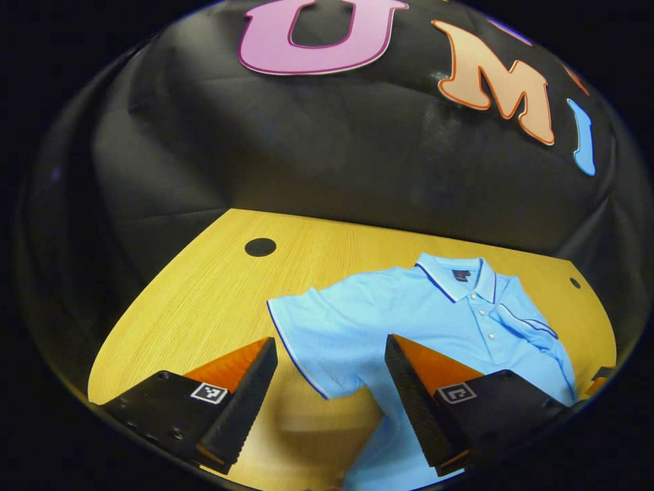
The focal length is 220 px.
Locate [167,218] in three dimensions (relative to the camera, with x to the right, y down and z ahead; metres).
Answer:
(-0.381, -0.075, 0.413)

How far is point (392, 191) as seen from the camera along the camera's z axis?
38.1 centimetres

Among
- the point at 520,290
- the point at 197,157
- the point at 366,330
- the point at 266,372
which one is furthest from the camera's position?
the point at 197,157

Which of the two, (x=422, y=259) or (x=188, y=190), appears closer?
(x=422, y=259)

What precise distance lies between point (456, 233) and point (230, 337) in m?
0.459

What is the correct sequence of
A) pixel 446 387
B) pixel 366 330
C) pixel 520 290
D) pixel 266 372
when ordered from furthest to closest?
1. pixel 520 290
2. pixel 366 330
3. pixel 266 372
4. pixel 446 387

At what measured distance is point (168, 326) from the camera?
0.185m

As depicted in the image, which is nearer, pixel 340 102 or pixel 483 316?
pixel 483 316

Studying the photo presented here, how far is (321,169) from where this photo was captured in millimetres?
372

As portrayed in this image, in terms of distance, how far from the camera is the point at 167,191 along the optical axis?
1.252ft

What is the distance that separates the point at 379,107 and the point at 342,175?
0.159 metres

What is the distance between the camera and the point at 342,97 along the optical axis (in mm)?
286

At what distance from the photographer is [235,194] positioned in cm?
41.8

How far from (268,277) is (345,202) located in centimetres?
22.1

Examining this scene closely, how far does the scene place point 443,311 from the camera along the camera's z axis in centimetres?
23.5

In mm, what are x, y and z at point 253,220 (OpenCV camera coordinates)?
(-145, -56, 411)

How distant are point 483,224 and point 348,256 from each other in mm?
321

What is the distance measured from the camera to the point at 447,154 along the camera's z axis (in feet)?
1.049

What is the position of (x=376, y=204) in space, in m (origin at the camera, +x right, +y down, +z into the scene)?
(0.093, -0.089, 0.399)

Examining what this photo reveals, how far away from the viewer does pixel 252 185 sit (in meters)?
0.404

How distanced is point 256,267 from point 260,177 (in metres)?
0.211

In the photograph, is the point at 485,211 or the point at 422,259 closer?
the point at 422,259

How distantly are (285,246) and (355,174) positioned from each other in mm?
190
